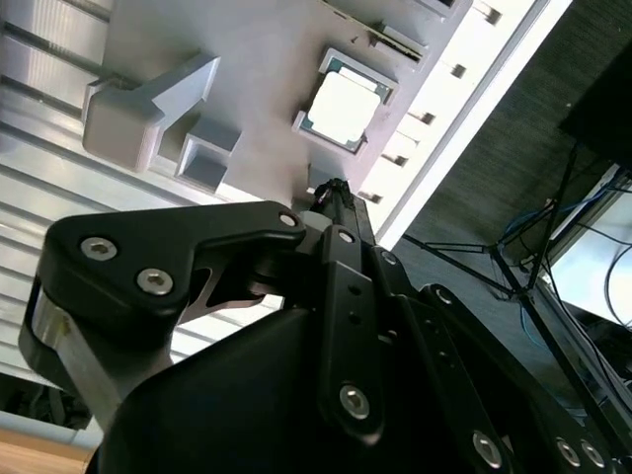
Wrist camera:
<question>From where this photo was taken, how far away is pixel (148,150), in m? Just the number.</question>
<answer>0.173</answer>
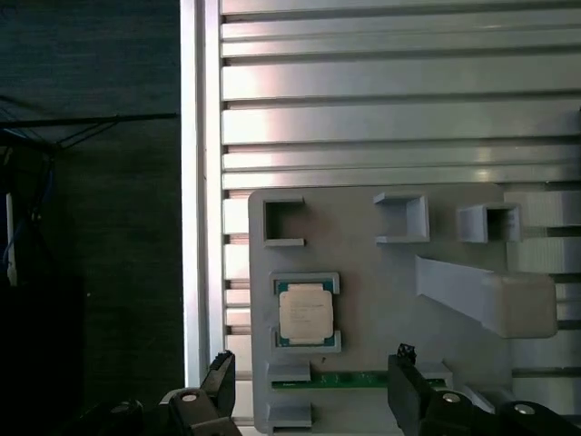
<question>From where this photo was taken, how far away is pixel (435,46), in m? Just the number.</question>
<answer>0.314</answer>
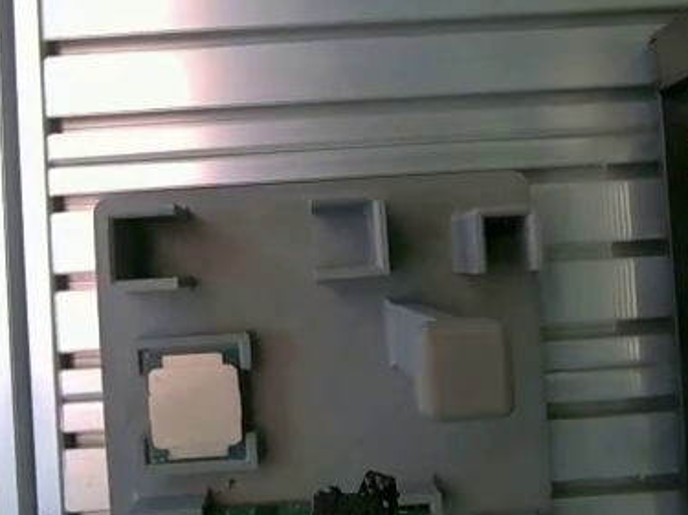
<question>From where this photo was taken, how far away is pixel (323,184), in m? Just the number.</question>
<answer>0.363</answer>
